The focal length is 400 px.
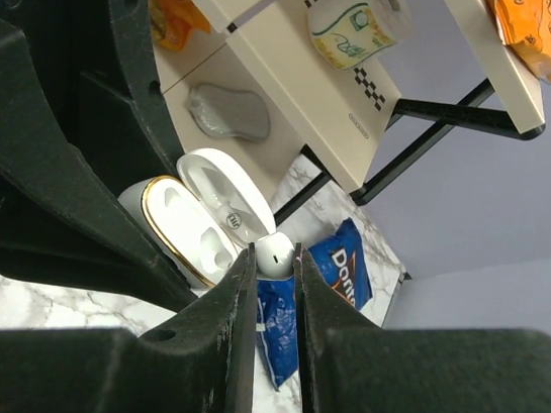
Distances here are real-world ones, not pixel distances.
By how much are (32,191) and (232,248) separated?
7.8 centimetres

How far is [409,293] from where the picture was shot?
0.916 meters

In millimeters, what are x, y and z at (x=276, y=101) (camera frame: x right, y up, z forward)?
(1, 117, 442)

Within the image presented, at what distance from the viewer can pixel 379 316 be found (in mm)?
816

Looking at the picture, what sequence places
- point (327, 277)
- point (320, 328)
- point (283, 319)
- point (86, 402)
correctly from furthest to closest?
point (327, 277), point (283, 319), point (320, 328), point (86, 402)

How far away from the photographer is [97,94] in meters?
0.138

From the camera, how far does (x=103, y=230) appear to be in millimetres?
130

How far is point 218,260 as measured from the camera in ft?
0.527

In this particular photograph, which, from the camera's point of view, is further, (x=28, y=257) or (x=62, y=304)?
(x=62, y=304)

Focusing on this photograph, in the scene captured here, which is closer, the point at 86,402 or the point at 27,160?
the point at 86,402

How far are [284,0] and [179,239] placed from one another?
16.98 inches

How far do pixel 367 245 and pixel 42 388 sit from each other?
855 mm

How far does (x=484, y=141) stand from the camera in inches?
26.33

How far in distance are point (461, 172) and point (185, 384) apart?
767 mm

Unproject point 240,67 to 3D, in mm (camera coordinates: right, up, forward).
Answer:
(-62, 246, 700)

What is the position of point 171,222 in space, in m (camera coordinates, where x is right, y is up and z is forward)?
(-0.038, -0.006, 0.146)

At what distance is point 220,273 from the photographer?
0.159m

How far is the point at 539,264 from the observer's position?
2.426ft

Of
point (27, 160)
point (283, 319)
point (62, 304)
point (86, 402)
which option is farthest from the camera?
point (283, 319)

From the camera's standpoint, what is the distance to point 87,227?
126 mm

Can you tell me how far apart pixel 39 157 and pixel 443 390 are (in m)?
0.112

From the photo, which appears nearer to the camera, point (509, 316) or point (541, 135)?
point (541, 135)

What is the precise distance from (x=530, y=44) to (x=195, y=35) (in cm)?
50.3
